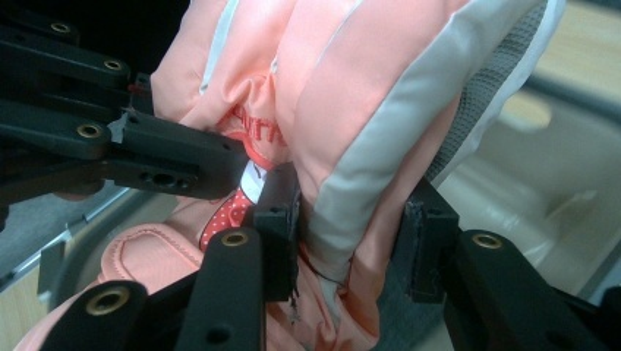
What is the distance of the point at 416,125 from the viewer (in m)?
0.066

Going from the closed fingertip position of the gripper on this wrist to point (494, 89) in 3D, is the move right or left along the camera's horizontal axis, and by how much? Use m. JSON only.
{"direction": "right", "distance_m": 0.046}

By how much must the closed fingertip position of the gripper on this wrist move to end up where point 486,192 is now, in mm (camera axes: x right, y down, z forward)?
(117, 6, 113)

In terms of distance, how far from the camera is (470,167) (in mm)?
236

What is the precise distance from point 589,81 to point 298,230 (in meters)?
0.298

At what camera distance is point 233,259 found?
60mm

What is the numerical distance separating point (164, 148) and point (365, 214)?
0.062 metres

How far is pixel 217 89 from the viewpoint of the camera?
0.282 feet

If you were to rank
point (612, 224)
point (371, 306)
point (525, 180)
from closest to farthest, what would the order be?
point (371, 306) < point (612, 224) < point (525, 180)

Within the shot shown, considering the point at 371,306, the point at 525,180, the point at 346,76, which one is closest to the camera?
the point at 346,76

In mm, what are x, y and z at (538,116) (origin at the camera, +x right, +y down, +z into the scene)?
(128, -33, 177)

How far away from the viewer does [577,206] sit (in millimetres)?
184

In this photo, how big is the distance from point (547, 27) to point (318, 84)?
0.067 metres

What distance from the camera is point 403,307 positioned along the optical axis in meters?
0.200

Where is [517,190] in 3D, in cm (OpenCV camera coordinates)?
(14.4, 1.1, 22.0)

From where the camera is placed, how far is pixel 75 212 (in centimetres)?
30.3

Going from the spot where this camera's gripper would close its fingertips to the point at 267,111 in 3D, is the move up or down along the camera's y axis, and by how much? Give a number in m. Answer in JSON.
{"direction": "up", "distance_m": 0.023}

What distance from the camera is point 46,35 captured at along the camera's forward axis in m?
0.107

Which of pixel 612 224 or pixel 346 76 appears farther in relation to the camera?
pixel 612 224

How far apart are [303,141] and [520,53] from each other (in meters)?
0.067

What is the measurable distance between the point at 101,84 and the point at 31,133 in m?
0.041

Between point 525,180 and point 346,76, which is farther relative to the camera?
point 525,180

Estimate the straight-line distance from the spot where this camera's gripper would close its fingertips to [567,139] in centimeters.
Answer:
14.7

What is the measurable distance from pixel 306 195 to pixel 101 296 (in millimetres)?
46

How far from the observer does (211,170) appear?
0.087 meters

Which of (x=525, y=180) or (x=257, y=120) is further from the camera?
(x=525, y=180)

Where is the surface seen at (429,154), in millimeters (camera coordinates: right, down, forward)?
(30, -5, 79)
